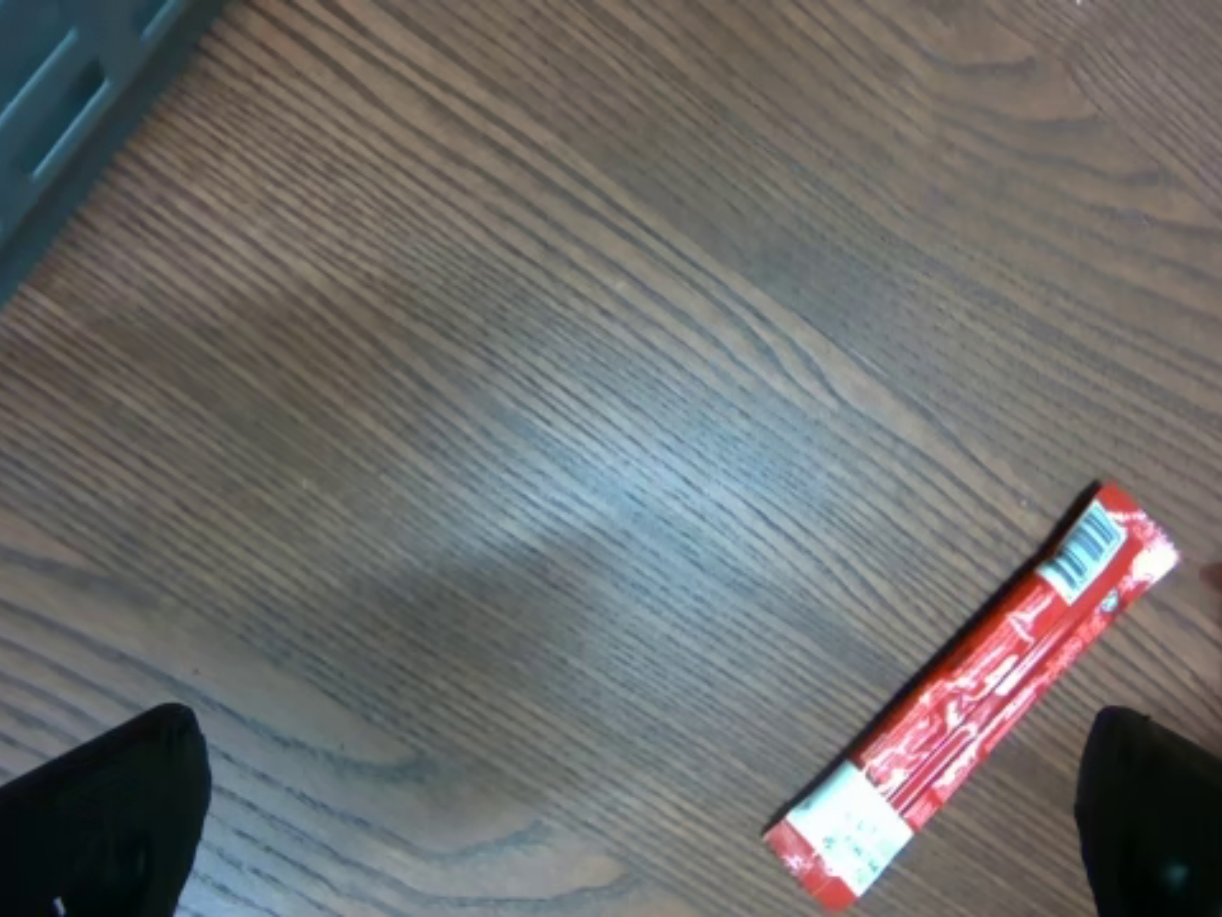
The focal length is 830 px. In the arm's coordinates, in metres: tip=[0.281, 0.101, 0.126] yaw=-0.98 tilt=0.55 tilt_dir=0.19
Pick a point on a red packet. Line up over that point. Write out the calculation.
Red packet: at (846, 829)
Where the gripper would land: (514, 606)
Gap right in the image ≈ 0.096 m
Gap up in the image ≈ -0.065 m
Image right, in the arm's axes = (cos(yaw), sin(yaw)) = (cos(-0.98), sin(-0.98)) = (0.557, -0.830)
Image up, in the arm's axes = (-sin(yaw), cos(yaw)) = (0.830, 0.557)
Move = gap right × image right + gap up × image up = 0.096 × (0.557, -0.830) + (-0.065) × (0.830, 0.557) = (0.000, -0.116) m
Goal = tip + move = (0.281, 0.101) + (0.000, -0.116) = (0.281, -0.015) m
Distance to move = √(0.000² + (-0.116)²) = 0.116 m
Lined up to begin with (within 0.02 m)? 0.116 ≥ 0.02, so no
